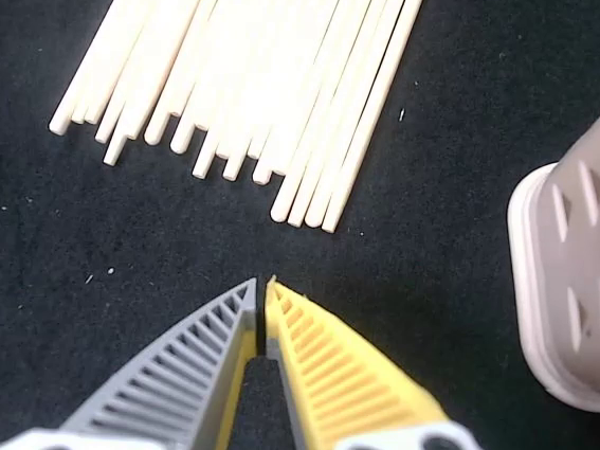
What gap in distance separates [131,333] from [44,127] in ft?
0.281

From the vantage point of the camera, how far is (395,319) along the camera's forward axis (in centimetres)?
14.9

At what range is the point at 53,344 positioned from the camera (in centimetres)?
15.7

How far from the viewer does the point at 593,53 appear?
0.543ft

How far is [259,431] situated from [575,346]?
8.8 cm

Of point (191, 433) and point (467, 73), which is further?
point (467, 73)

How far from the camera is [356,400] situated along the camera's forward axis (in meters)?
0.092

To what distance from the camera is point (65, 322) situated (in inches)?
6.23

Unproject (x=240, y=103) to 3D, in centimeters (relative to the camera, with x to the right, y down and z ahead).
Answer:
(-2.1, -4.3, 17.0)

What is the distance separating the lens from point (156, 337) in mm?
154

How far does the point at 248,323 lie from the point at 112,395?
0.130ft

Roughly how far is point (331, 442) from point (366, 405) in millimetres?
11

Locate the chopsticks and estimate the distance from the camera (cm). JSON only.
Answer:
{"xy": [266, 67], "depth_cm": 17.3}

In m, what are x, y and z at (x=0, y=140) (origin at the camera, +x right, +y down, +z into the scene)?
(-0.113, -0.032, 0.179)

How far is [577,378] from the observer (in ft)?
0.416

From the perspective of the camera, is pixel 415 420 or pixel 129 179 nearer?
pixel 415 420

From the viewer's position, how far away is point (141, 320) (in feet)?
0.512

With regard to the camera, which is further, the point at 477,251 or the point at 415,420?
the point at 477,251
